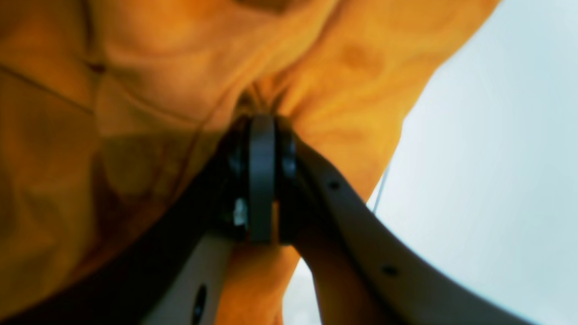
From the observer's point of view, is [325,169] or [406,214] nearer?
[325,169]

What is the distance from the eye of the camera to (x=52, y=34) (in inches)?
3.48

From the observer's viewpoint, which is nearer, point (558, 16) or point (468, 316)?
point (468, 316)

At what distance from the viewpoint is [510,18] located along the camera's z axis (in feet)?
0.447

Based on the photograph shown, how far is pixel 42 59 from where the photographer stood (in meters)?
0.088

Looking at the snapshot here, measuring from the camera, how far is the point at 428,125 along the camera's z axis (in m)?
0.135

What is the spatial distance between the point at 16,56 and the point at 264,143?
0.081 m

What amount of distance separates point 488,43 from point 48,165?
17.9 centimetres

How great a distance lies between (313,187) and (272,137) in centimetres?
2.1

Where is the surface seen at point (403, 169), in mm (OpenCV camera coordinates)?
(50, 3, 136)

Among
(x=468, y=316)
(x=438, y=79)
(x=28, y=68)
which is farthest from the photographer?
(x=438, y=79)

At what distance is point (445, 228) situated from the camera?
0.490 feet

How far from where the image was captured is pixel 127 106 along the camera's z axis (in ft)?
0.309

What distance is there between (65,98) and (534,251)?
0.231m

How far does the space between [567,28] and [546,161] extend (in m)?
0.063

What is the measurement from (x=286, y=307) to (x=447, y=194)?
0.297 ft

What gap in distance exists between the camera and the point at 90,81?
0.094 meters

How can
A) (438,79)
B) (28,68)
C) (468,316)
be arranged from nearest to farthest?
(468,316), (28,68), (438,79)

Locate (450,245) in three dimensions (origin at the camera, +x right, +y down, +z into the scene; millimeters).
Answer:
(79, 41, 152)

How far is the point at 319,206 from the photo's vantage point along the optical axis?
0.252ft

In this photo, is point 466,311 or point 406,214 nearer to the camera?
point 466,311

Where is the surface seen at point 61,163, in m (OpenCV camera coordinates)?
(-0.075, 0.000, 0.093)

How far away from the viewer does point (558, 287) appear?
0.597 ft
